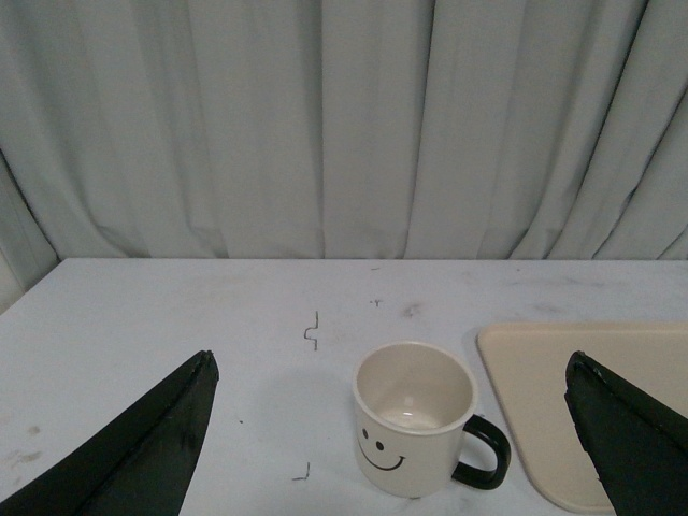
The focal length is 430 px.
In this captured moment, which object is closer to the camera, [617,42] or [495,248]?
[617,42]

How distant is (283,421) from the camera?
39.6cm

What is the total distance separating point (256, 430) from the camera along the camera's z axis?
15.28 inches

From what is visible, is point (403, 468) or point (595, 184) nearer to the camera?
point (403, 468)

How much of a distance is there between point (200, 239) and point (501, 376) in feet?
1.440

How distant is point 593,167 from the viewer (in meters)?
0.550

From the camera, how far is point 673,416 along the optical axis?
7.7cm

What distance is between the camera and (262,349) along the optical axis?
1.576ft

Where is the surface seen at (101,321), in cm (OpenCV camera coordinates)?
(-29.8, 7.1, 52.4)

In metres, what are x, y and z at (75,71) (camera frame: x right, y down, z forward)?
(-0.303, -0.218, 0.481)

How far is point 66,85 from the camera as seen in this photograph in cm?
49.0

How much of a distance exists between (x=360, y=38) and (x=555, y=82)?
0.775 ft

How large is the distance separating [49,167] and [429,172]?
0.480m

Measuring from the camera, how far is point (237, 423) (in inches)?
15.56

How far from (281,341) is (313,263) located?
176 mm

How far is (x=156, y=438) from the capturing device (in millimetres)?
74

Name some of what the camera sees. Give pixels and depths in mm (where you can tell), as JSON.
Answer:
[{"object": "mug", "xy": [413, 436], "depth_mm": 288}, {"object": "handle", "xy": [484, 452]}]

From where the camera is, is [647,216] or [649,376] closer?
[649,376]
